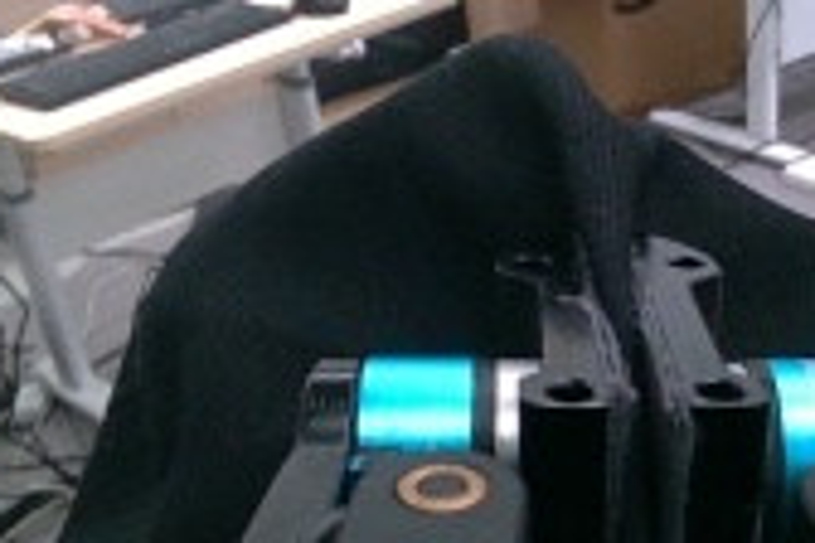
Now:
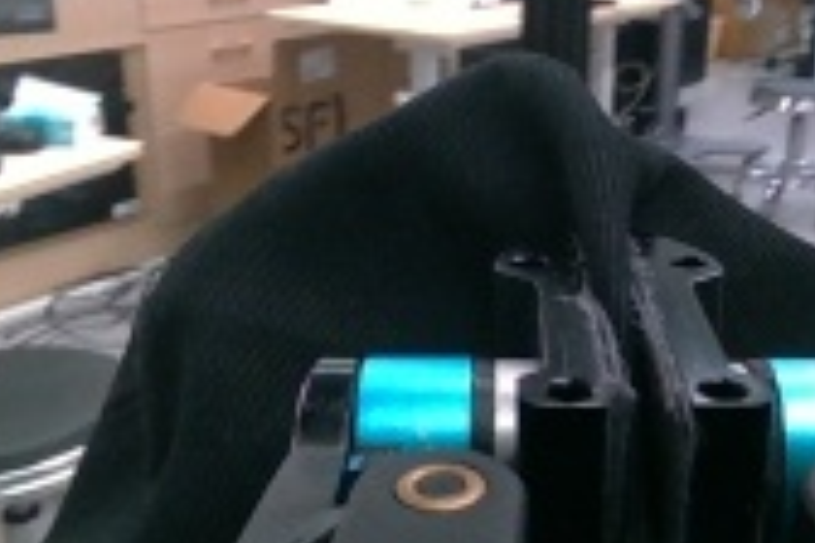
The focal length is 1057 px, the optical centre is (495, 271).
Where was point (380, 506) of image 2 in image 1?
on the gripper
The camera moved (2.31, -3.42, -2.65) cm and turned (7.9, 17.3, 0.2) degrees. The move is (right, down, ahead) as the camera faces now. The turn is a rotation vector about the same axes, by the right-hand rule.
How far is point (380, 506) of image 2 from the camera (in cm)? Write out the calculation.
Same point in image 1: it moves with the camera, so can't triangulate
Depth ~ 6.8 cm
